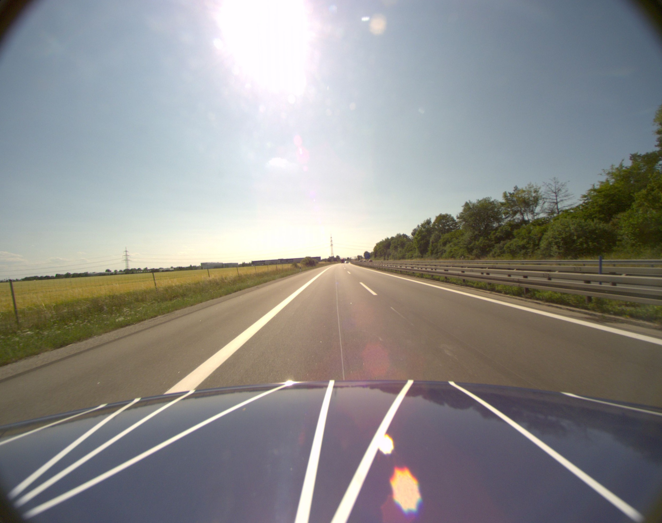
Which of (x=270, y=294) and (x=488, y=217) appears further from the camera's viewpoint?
(x=488, y=217)

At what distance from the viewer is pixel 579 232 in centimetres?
2345

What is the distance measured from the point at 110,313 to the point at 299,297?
279 inches

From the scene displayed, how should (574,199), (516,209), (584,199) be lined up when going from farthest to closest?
1. (516,209)
2. (574,199)
3. (584,199)

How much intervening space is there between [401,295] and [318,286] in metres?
5.94

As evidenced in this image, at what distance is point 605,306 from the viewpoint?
6.26 meters

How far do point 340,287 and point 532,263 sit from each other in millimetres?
21576

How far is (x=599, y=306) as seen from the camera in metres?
6.08

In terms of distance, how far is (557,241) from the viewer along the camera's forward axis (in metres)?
25.3

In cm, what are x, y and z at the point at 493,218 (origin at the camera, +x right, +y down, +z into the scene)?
(2982, -844, 4291)

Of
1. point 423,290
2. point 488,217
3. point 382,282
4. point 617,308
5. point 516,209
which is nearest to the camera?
point 617,308

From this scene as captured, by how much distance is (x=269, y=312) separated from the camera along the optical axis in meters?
7.82

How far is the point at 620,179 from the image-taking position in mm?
25044

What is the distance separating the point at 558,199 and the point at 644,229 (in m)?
16.0

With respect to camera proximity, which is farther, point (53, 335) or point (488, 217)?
point (488, 217)

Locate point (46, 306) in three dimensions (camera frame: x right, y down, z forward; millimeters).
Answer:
(-14679, 2195, 11936)

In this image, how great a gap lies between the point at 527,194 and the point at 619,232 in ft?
59.5

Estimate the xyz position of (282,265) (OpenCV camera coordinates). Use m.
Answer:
(-8.20, 0.31, 38.21)

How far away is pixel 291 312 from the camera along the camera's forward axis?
774cm

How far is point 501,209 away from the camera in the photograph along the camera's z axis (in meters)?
42.8

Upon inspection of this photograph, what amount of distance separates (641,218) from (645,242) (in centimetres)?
198

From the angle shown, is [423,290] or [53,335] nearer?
[53,335]

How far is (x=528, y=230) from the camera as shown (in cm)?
3118
